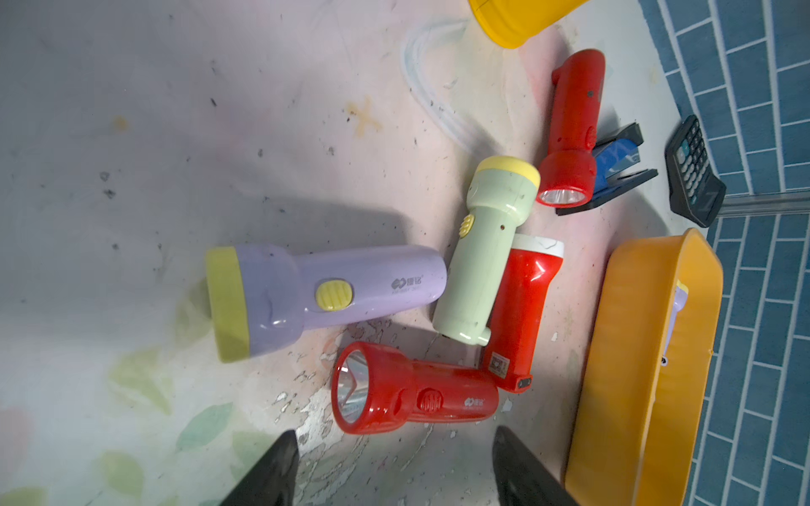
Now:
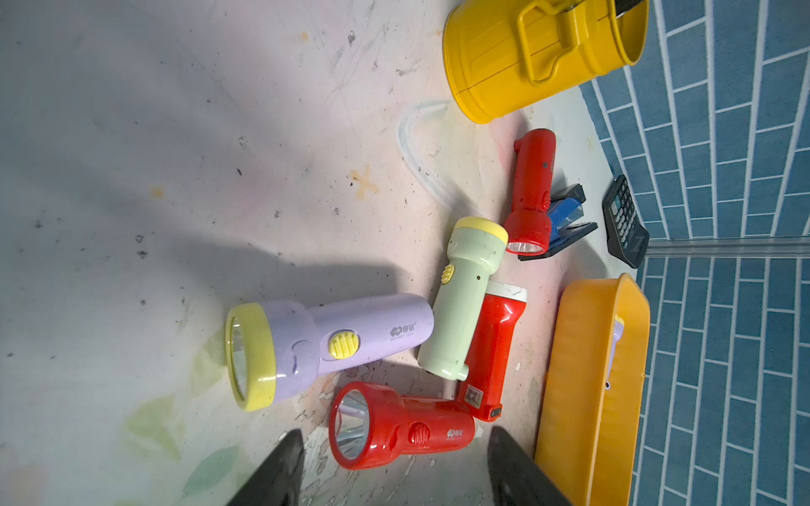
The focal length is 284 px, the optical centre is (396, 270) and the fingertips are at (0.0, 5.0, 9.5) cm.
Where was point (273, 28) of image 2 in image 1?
out of view
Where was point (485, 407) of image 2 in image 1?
[511, 377]
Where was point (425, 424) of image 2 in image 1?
[438, 391]
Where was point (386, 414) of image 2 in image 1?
[389, 377]
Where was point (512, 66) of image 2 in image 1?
out of view
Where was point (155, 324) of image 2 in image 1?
[131, 271]
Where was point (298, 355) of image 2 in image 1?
[275, 303]
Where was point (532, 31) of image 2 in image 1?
out of view
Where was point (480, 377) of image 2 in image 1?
[505, 344]
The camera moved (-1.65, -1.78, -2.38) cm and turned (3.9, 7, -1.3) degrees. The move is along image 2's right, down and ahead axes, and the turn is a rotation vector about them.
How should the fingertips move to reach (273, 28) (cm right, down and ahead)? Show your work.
In image 1: out of view, so can't triangulate
Depth by eye ≈ 15.3 cm
Right of the camera ≈ -6.6 cm
Down from the camera ≈ -12.3 cm
From the fingertips = (right, down, depth) - fingertips = (-6.6, -12.3, 15.3) - (0.0, 5.0, 9.5) = (-6.6, -17.3, 5.8) cm
Is that point where the fingertips would close? no
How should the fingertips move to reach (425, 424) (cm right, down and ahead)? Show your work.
In image 1: (438, 391)
Lens distortion: small
Without the rotation = (438, 391) rotated by (-3.9, -7, 1.3) degrees = (401, 414)
Shift in x = 401 - 425 = -24 px
Pixels from centre = 401 - 396 = 5 px
Depth = (focal length * move right - pixels from centre * move ahead) / shift = (284 * (-1.65) - 5 * (-2.38)) / (-24) = (-468.6 - (-11.9)) / (-24) = -456.7 / (-24) = 19.0 cm
Right of the camera ≈ 2.0 cm
Down from the camera ≈ 9.6 cm
From the fingertips = (right, down, depth) - fingertips = (2.0, 9.6, 19.0) - (0.0, 5.0, 9.5) = (2.0, 4.6, 9.5) cm
Is that point where the fingertips would close? no
